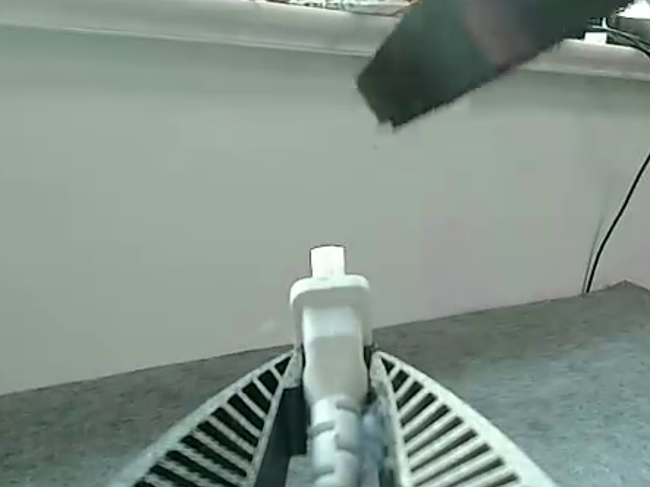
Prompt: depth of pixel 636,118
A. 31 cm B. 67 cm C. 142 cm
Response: B

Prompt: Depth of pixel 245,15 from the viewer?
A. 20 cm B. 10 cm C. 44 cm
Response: C

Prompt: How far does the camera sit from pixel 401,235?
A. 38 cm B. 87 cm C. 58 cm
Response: C

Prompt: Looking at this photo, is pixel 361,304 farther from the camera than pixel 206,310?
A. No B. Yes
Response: A

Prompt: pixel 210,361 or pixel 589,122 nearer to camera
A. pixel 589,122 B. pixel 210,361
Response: B

